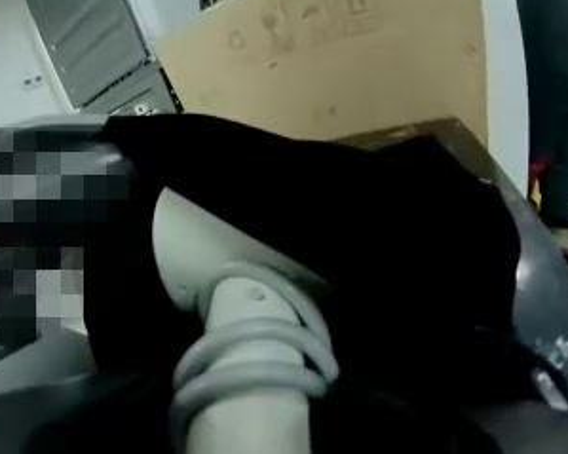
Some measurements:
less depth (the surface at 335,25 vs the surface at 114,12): the surface at 335,25
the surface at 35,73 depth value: 177.3 cm
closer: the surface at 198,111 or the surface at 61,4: the surface at 198,111
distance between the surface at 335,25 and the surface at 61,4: 101.6 cm
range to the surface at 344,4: 31.7 cm
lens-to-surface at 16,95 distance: 163.9 cm
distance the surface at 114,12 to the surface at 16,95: 198.7 cm
